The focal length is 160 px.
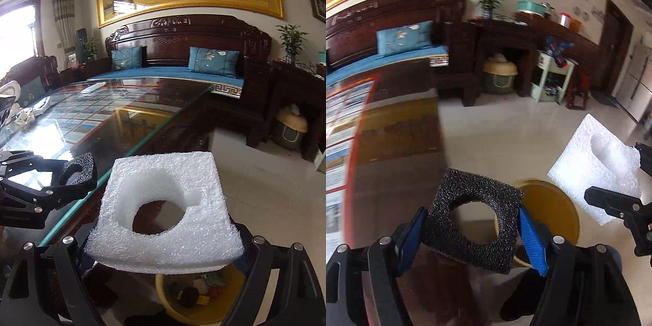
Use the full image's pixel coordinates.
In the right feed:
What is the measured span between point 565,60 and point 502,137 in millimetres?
1144

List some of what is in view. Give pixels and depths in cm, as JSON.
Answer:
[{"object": "black foam square", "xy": [460, 239], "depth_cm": 9.8}, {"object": "basin", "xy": [554, 203], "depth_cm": 53.2}]

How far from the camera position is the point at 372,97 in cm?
29.2

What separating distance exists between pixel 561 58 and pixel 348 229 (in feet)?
5.927

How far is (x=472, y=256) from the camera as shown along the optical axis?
90 mm

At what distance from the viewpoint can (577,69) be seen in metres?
1.514

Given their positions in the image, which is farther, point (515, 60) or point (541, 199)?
point (515, 60)

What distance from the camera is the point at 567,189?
12.6 cm

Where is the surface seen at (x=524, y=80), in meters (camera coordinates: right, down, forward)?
(0.351, -0.783, 1.361)

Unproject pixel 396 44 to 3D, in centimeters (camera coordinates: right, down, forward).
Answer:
(-73.0, -101.2, 89.8)

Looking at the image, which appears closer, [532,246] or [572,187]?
[532,246]

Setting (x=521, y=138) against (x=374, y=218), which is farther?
(x=521, y=138)

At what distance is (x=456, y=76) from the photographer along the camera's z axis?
0.995 metres

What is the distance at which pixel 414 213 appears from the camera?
14.8cm

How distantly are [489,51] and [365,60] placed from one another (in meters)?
1.114

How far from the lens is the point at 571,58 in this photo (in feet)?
4.622

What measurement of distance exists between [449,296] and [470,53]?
1.227m

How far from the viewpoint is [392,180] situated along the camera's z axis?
0.548 ft
